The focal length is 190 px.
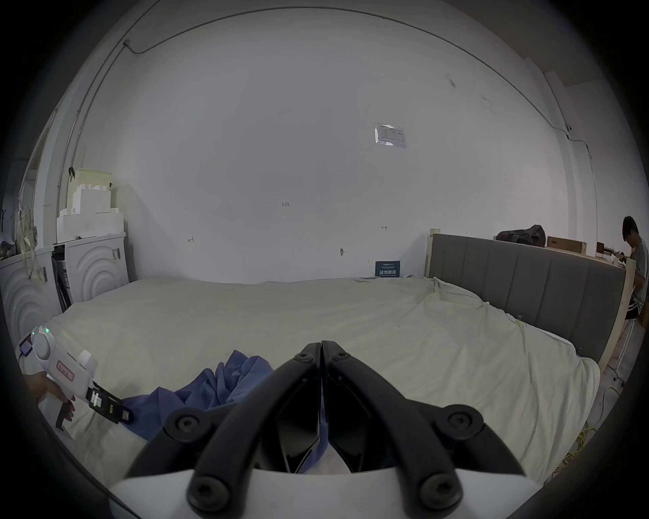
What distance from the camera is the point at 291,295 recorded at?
0.87 meters

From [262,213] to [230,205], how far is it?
0.21 m

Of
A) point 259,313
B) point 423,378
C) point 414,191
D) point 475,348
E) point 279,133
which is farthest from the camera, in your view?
point 414,191

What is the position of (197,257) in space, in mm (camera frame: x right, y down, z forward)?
(-819, -16, 1074)

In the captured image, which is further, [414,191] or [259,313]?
[414,191]

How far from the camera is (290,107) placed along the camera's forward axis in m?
0.96

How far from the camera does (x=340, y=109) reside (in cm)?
99.4

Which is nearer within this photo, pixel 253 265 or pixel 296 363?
pixel 296 363

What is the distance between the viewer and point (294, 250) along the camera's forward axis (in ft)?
3.71

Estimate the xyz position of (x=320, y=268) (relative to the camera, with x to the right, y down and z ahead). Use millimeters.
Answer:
(-21, 53, 1164)

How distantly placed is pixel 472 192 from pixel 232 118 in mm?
1828

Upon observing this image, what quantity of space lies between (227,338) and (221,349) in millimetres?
57

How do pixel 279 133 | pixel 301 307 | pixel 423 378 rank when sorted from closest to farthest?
pixel 423 378, pixel 301 307, pixel 279 133

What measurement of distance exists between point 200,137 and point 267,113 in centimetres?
47.2

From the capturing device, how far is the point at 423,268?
4.061 ft

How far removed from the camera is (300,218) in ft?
3.62

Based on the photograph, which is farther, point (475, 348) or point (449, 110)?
point (449, 110)

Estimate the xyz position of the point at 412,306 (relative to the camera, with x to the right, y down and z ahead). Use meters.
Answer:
(0.354, 0.187, 0.706)

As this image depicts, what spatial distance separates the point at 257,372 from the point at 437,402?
388mm

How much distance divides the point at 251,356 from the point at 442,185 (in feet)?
4.87

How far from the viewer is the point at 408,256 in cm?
121.1

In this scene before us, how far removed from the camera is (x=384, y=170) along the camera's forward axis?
3.604 feet

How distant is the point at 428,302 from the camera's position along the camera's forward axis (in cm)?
72.1
